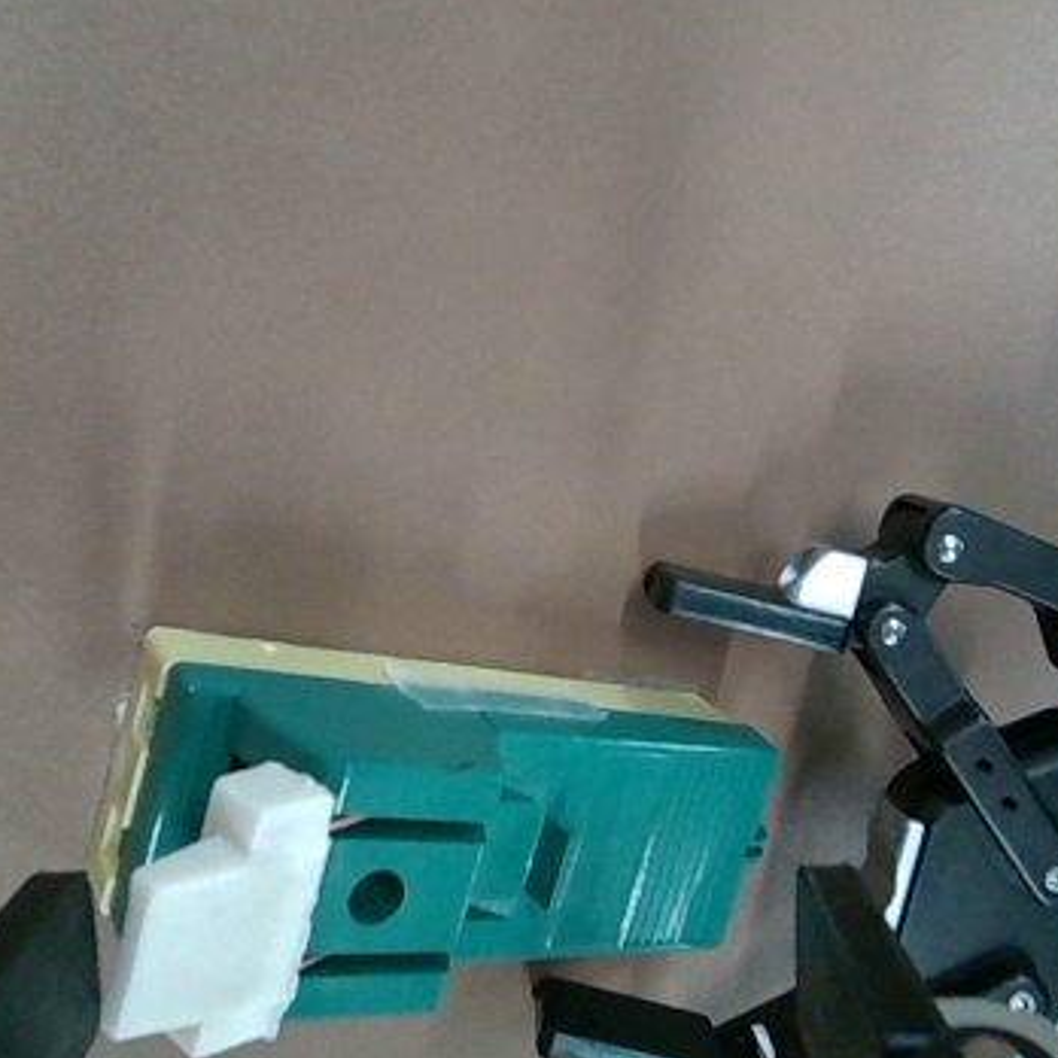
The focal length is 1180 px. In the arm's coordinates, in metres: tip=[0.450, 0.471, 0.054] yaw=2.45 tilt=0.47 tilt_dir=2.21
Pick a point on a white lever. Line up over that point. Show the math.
White lever: pixel (217, 916)
Where the gripper would land: (416, 847)
Error right in the image ≈ -0.031 m
Error up in the image ≈ 0.002 m
Image right, in the arm's axes = (cos(yaw), sin(yaw)) = (cos(2.45), sin(2.45)) = (-0.770, 0.638)
Image up, in the arm's axes = (-sin(yaw), cos(yaw)) = (-0.638, -0.770)
Move = error right × image right + error up × image up = -0.031 × (-0.770, 0.638) + 0.002 × (-0.638, -0.770) = (0.023, -0.021) m
New position = tip + move = (0.450, 0.471) + (0.023, -0.021) = (0.473, 0.450) m
Distance to move = √(0.023² + (-0.021)²) = 0.031 m
Lined up before moving (within 0.02 m)? 0.031 ≥ 0.02, so no
